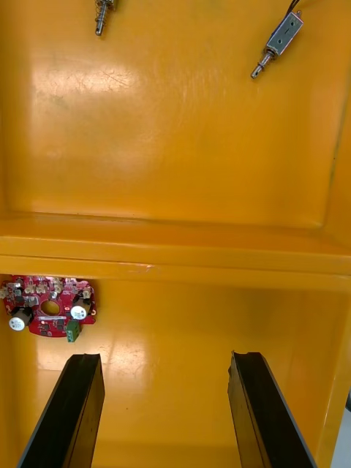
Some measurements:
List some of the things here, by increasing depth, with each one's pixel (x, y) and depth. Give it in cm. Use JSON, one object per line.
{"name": "yellow bin", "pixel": [205, 205], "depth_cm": 26.8}
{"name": "red circuit board", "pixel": [33, 291], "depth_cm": 27.0}

